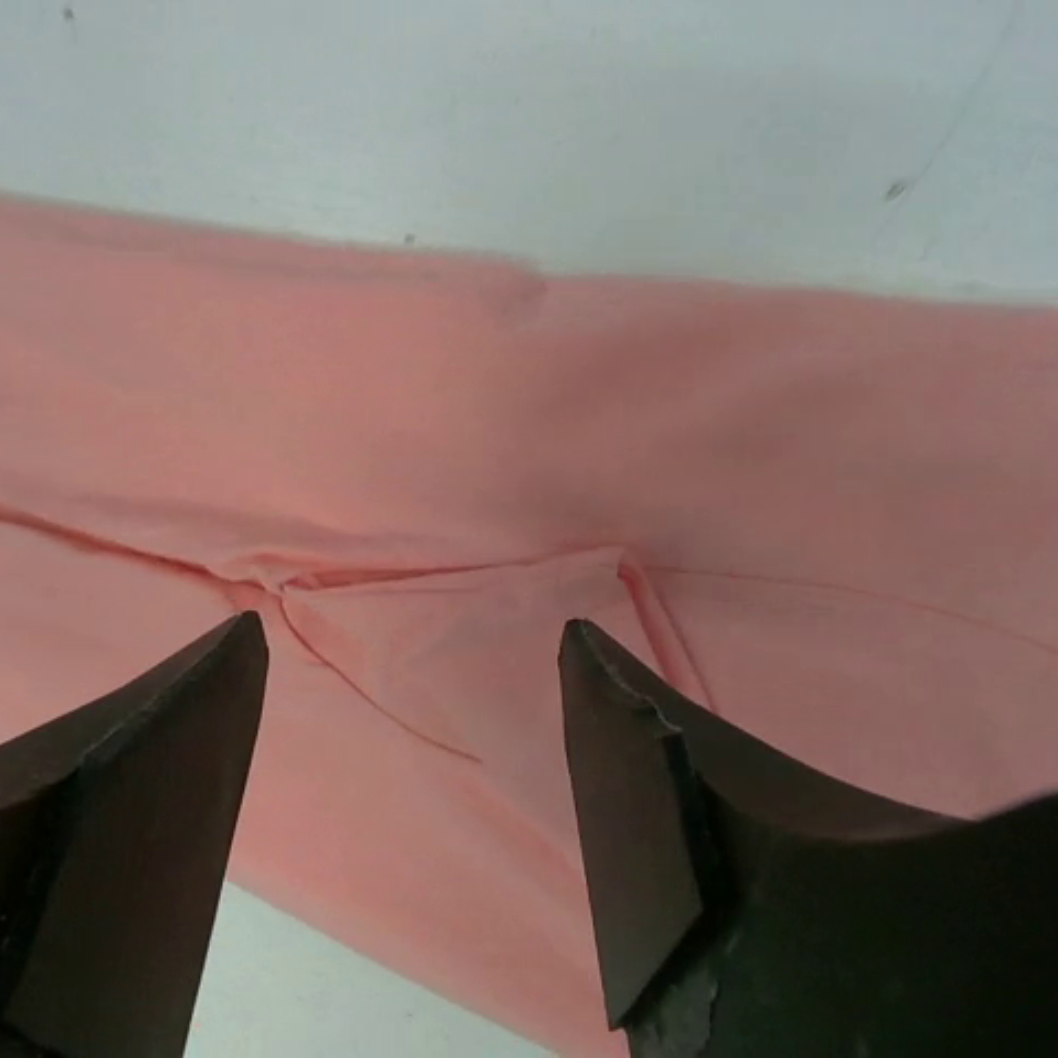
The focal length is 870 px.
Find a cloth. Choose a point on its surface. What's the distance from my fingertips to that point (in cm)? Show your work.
Where the fingertips would meet: at (411, 638), depth: about 14.9 cm
Cloth: at (54, 439), depth: about 31.4 cm
Forward = object depth - fingertip depth = 31.4 - 14.9 = 16.5 cm
Right of the fingertips: about -13.8 cm
Down from the fingertips: about -5.4 cm
Total distance = sqrt(forward^2 + right^2 + down^2) = sqrt(16.5^2 + (-13.8)^2 + (-5.4)^2) = 22.2 cm
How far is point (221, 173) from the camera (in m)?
0.27
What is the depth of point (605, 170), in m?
0.22
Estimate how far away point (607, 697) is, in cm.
11.5
